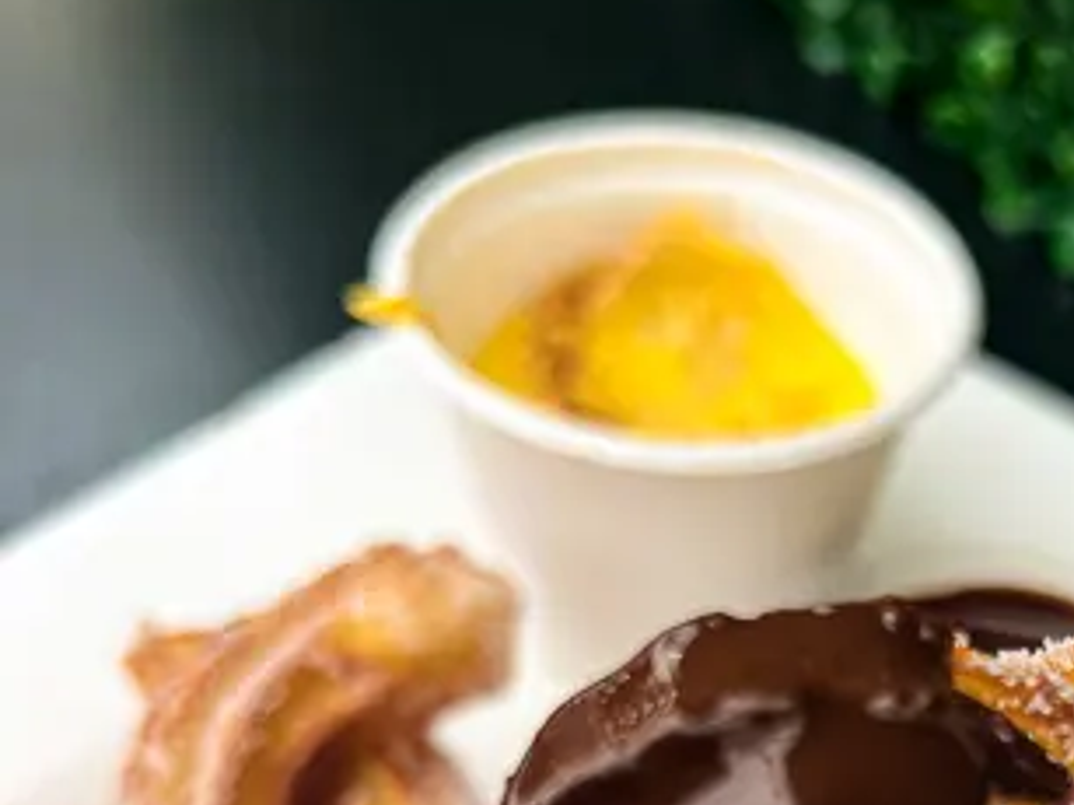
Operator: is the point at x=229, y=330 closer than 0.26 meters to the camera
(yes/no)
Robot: No
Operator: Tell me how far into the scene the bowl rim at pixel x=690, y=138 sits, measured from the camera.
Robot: 0.431 meters
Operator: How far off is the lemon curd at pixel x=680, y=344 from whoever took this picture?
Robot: 0.418 meters
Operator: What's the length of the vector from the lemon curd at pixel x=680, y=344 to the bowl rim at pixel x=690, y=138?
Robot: 0.030 meters
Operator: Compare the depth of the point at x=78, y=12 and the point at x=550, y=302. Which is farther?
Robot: The point at x=78, y=12
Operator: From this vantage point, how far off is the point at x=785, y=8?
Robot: 0.541 meters
